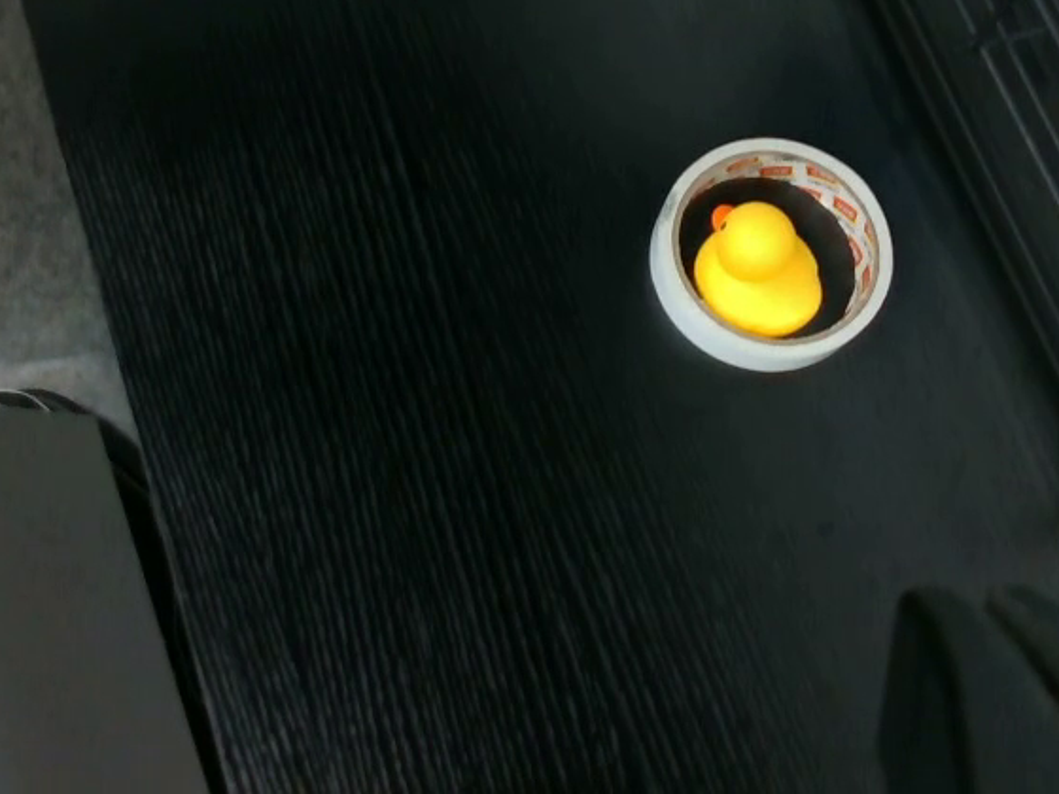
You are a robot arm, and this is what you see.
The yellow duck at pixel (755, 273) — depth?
17.2 in.
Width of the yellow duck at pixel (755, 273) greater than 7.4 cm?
No.
